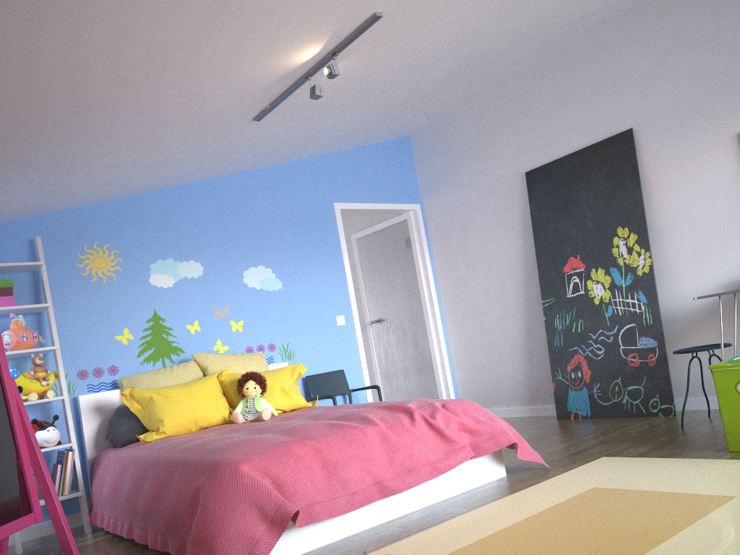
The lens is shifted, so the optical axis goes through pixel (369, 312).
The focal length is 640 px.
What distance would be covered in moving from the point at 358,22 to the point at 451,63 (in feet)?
4.83

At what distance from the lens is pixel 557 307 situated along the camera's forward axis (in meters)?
5.02

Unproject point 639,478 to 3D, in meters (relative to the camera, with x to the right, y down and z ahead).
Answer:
(1.19, 0.73, 2.82)

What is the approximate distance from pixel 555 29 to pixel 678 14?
80cm

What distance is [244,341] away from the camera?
492cm

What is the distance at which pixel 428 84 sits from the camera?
14.9ft

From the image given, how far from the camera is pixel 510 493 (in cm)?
297

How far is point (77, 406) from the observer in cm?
414

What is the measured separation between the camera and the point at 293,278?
5.28 m

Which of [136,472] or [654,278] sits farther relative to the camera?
[654,278]

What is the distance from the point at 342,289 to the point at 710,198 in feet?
9.44

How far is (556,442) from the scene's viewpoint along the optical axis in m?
4.06

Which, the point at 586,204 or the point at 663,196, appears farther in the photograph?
the point at 586,204

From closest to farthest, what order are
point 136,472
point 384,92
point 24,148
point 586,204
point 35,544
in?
1. point 24,148
2. point 136,472
3. point 35,544
4. point 384,92
5. point 586,204

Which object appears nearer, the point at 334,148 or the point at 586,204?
the point at 586,204

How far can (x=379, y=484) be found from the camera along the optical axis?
9.15 feet

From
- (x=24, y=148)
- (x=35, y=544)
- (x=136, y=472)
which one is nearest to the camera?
(x=24, y=148)

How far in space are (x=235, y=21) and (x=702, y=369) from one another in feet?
10.9

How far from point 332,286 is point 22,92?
3.32 m

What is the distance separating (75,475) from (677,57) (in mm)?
4671

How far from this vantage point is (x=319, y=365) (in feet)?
17.4

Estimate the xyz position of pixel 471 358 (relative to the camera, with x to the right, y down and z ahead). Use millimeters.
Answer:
(949, 431, 5984)

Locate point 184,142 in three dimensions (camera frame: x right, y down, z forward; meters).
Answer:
(-1.09, -1.00, 3.77)
